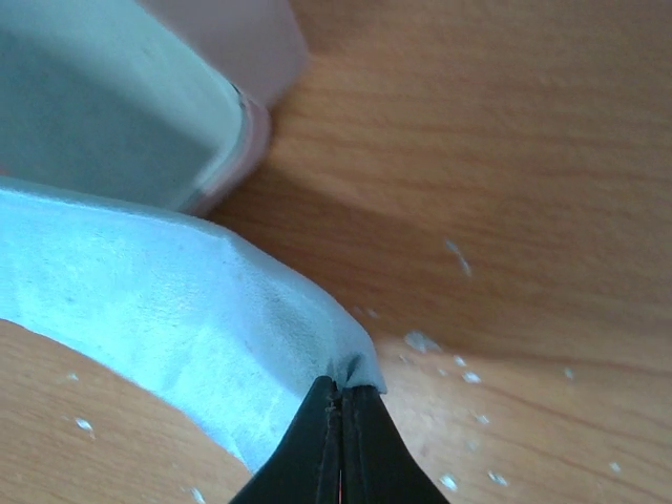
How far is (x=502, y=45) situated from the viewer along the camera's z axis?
0.09 meters

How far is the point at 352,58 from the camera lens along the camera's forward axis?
102 millimetres

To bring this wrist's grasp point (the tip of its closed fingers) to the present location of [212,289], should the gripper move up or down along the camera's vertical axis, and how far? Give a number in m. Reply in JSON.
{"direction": "up", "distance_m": 0.023}

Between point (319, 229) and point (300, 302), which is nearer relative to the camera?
point (300, 302)

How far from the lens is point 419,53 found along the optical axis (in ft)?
0.32

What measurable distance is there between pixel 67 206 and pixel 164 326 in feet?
0.13

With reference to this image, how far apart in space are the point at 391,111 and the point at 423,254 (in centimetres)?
3.7

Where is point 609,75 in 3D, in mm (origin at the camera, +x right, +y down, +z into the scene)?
(61, -39, 91)

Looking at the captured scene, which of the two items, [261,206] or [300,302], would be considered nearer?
[300,302]

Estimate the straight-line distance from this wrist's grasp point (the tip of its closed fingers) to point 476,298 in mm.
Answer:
42

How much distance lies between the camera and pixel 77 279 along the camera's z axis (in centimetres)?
11.2

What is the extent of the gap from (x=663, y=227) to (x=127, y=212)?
4.96 inches

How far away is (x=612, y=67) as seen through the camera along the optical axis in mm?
90

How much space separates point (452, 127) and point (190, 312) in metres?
0.08

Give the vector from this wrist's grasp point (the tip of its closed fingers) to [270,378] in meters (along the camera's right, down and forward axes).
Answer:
(-0.018, -0.001, 0.006)

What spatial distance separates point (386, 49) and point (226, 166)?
49mm

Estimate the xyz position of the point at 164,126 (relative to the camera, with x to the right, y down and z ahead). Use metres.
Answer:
(-0.047, -0.034, 0.113)

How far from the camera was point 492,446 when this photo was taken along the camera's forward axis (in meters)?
0.11

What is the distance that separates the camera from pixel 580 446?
0.355 feet

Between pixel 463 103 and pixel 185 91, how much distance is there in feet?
0.23

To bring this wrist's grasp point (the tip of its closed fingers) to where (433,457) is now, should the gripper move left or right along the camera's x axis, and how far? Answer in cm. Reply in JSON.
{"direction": "right", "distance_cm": 2.7}

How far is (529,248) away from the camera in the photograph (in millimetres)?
102

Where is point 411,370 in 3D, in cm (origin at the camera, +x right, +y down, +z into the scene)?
(2.1, 3.4, 11.5)

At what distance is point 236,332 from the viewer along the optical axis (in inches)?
3.99
